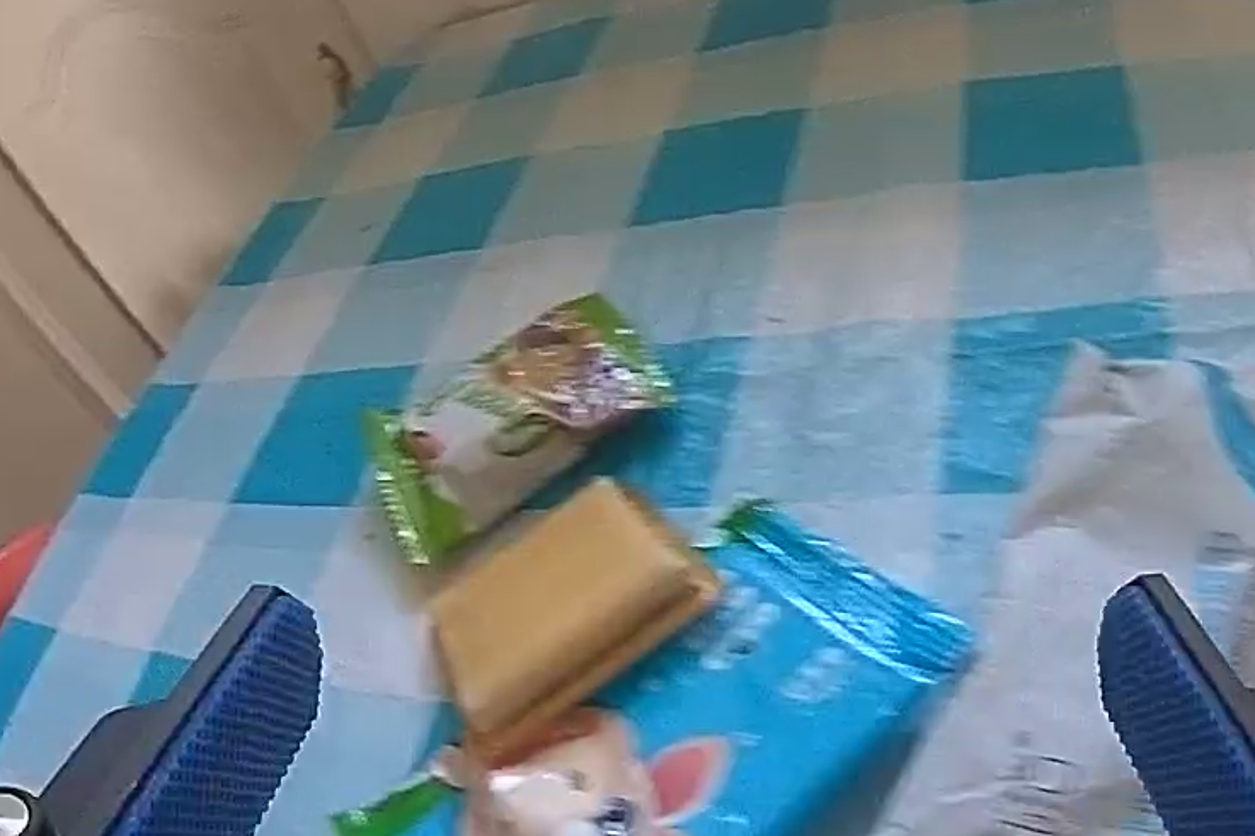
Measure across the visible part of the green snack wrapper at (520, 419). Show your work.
Real size ≈ 8.4 cm
Edge pixels: (379, 501), (650, 346)
Size in pixels = √((650 - 379)² + (501 - 346)²) = 312 px
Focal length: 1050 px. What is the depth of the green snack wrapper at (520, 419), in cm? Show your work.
Distance from the camera = focal length × real size / size in pixels = 1050 × 8.4 / 312 = 28.3 cm
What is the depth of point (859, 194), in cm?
31.9
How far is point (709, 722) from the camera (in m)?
0.190
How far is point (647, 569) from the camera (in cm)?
21.2
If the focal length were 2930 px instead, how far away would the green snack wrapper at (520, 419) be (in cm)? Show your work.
Distance from the camera = focal length × real size / size in pixels = 2930 × 8.4 / 312 = 78.9 cm
